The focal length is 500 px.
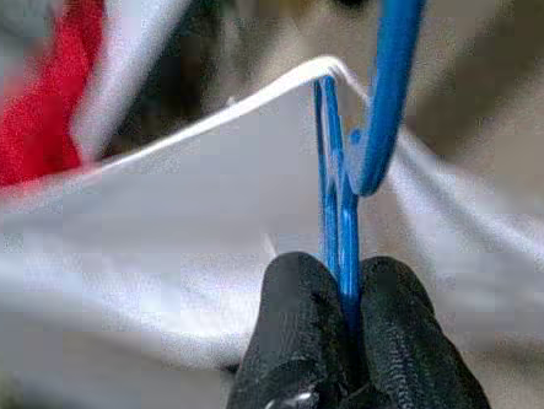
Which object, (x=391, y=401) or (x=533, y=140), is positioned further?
(x=533, y=140)

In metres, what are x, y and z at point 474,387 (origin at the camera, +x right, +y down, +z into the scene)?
(0.027, 0.024, 0.063)

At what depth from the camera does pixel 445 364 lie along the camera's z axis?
0.06 metres

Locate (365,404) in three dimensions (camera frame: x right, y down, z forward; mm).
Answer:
(12, 25, 60)

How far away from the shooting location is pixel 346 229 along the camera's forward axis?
0.09 metres

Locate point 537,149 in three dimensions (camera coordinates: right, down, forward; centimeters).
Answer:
(48.5, -10.1, 87.4)

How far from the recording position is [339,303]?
0.08 meters

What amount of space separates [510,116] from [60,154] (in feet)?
2.64

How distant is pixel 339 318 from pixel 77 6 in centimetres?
94.1

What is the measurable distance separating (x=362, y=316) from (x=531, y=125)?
3.164 ft

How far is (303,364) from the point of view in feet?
0.20

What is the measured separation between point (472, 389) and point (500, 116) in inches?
40.00

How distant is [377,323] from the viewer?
0.07m

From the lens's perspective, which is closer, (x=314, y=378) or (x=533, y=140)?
(x=314, y=378)

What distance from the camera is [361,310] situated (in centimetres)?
7.7

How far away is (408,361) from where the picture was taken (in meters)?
0.06

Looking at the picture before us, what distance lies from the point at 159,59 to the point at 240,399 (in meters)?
0.51

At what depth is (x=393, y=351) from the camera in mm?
64

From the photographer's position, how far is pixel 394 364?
0.06 metres

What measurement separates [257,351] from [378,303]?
2.1cm
